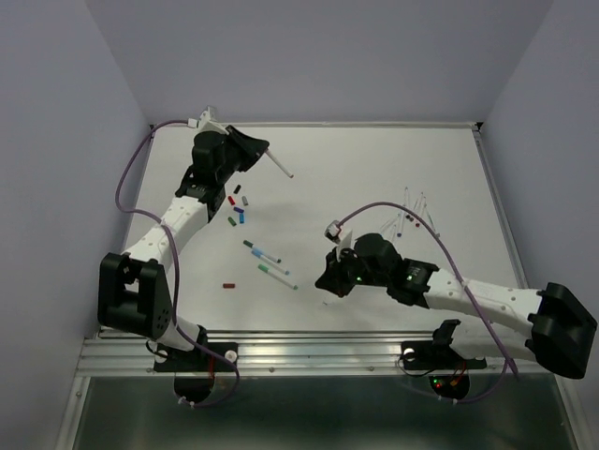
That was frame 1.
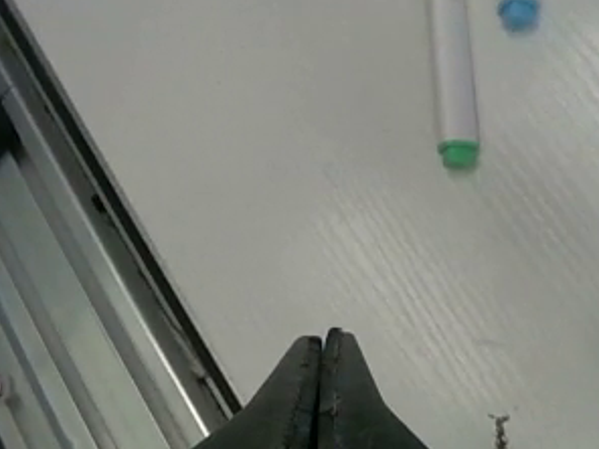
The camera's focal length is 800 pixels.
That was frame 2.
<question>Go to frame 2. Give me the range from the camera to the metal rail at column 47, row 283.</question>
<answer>33.5cm</answer>
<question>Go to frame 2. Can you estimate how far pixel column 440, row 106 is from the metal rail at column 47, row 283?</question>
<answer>18.0cm</answer>
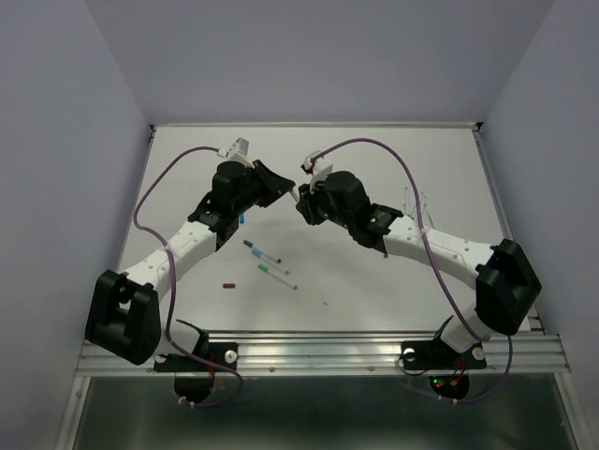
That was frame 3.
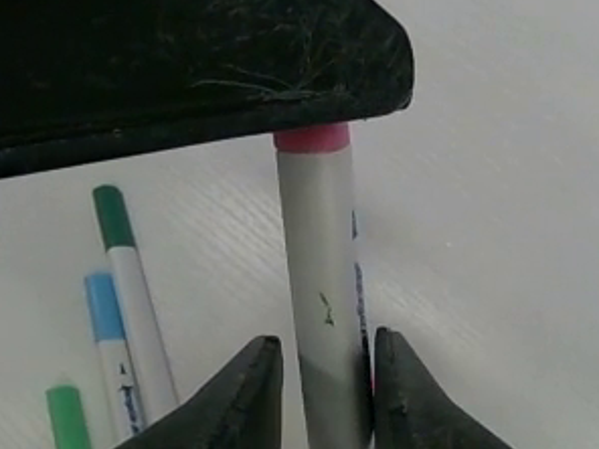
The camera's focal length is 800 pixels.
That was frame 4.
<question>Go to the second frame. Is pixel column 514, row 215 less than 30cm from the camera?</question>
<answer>yep</answer>
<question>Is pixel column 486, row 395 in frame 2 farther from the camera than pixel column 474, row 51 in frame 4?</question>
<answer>nope</answer>
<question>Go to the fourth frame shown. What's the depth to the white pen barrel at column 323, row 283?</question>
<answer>13.4cm</answer>
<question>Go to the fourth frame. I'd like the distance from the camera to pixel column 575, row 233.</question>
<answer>31.9cm</answer>
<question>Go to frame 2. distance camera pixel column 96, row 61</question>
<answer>33.9cm</answer>
